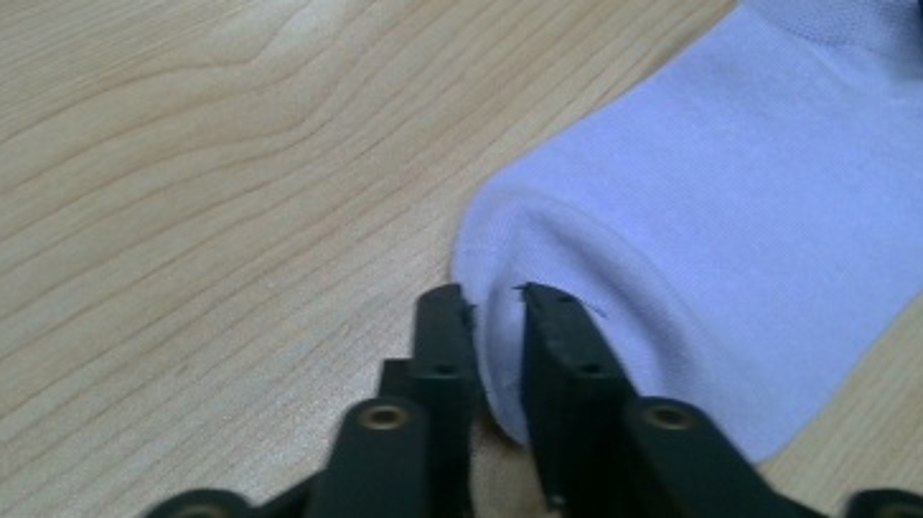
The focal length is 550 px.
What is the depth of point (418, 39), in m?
0.147
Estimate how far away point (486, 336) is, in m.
0.095
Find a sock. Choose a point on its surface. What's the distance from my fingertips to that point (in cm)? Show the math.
Where the fingertips would meet: pixel (484, 309), depth ≈ 11.2 cm
Sock: pixel (743, 209), depth ≈ 13.2 cm
Ahead = object depth − fingertip depth = 13.2 − 11.2 = 2.0 cm
Right of the fingertips ≈ 6.4 cm
Down from the fingertips ≈ -2.4 cm
Straight-line distance = √(ahead² + right² + down²) = √(2.0² + 6.4² + (-2.4)²) = 7.1 cm
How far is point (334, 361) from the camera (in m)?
0.111
